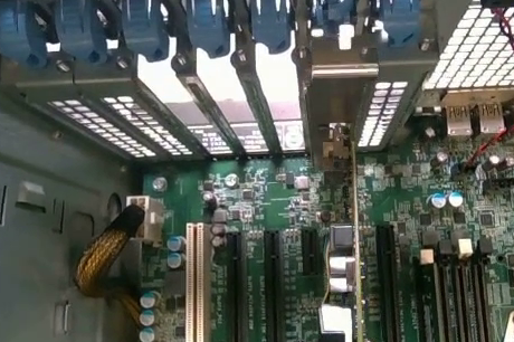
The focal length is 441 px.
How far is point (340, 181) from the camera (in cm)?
25.1
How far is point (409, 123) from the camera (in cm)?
25.1
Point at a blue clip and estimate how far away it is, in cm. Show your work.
Location: (273, 11)
Opposite edges: (251, 18), (289, 18)
Span in the image = 289 - 251 = 38 px
Actual span ~ 1.1 cm
Distance from the camera = focal length * actual span / span in the image = 441 * 1.1 / 38 = 12.8 cm
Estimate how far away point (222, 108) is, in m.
0.18
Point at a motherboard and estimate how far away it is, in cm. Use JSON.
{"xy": [483, 219], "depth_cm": 24.3}
